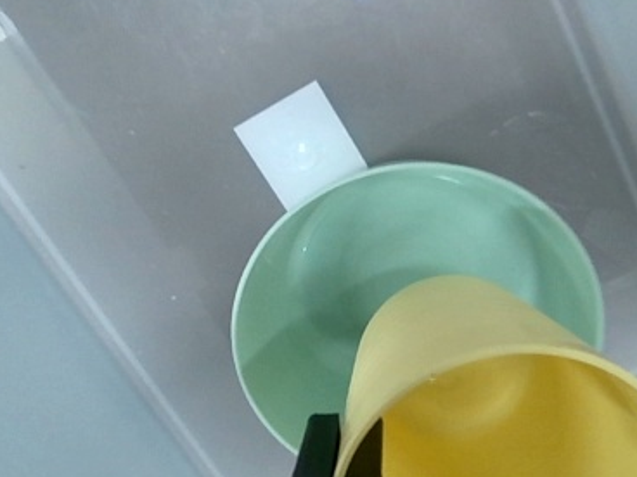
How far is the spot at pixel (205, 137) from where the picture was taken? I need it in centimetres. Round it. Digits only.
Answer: 25
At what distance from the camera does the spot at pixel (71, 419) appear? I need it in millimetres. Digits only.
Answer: 254
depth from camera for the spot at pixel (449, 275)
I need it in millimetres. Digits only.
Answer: 247
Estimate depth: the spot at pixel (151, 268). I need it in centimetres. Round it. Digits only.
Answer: 27
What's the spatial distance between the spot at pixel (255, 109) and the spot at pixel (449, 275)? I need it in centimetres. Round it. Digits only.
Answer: 9
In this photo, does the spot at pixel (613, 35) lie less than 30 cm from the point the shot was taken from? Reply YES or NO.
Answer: YES
